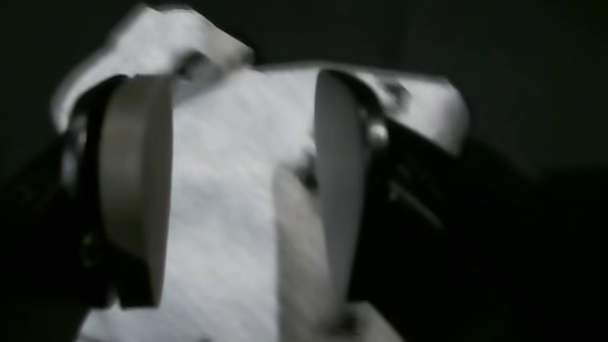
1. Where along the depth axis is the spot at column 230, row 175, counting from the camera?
about 26.7 cm
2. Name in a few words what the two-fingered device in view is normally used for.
Grasping and picking up objects
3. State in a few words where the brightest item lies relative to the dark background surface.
On top of it
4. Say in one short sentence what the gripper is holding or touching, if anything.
The fingers are open around a blurry white, cloth-like item, but it isn't clear whether they are touching it.
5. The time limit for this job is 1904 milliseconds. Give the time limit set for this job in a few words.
1904 milliseconds
